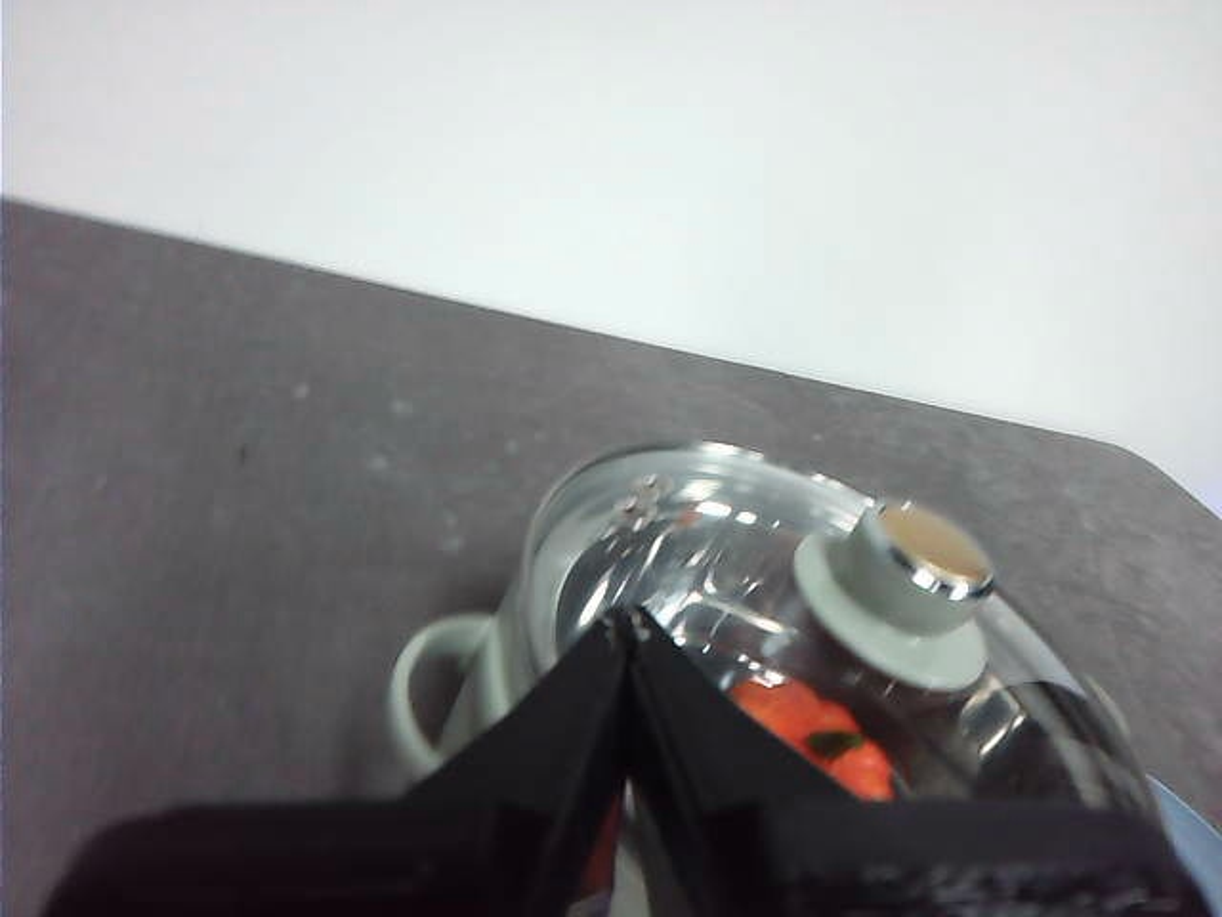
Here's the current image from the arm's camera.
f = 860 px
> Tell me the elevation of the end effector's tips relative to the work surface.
23.5 cm
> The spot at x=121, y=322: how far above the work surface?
0.0 cm
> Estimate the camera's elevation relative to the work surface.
32.2 cm
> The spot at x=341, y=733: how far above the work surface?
0.0 cm
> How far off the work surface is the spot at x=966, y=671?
17.1 cm
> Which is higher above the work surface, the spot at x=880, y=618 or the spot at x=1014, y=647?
the spot at x=880, y=618
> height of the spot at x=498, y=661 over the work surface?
12.2 cm
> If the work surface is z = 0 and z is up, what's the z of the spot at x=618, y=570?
10.8 cm
